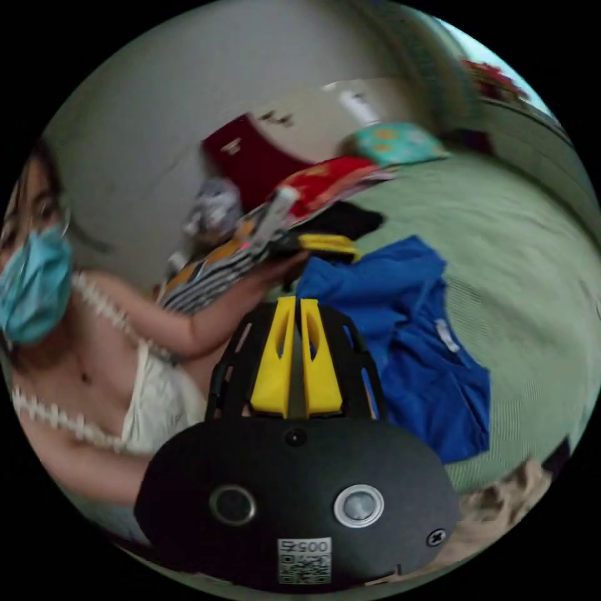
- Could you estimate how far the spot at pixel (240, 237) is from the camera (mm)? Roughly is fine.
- 1086 mm
